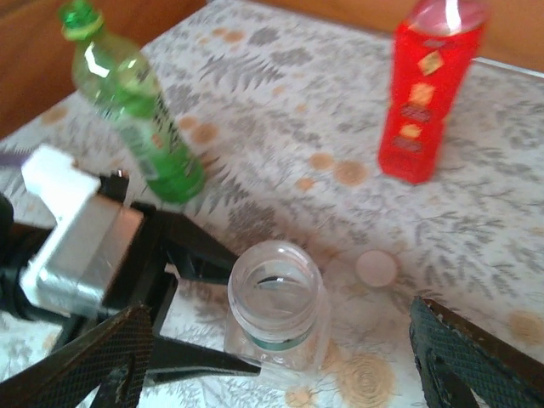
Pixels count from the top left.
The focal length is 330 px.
### Which way does the green bottle at (x=144, y=127) slide in the picture if it's pulled toward the white cap at (x=376, y=268), right or left?
Right

### Slicing the image top to bottom at a point between the red bottle at (x=425, y=93) and the green bottle at (x=144, y=127), would the red bottle at (x=425, y=93) be in the right or left half?
Right

### In top-left-origin pixel coordinates, would checking whether the y of the white cap at (x=376, y=268) is below the y of the red bottle at (x=425, y=93) numerically return true?
No

### Cutting away the image from the top down, is the red bottle at (x=425, y=93) gone before the white cap at (x=376, y=268)?
Yes

### Pushing the red bottle at (x=425, y=93) from its left side in the image, would it travel toward the middle or the edge of the photo?
The edge

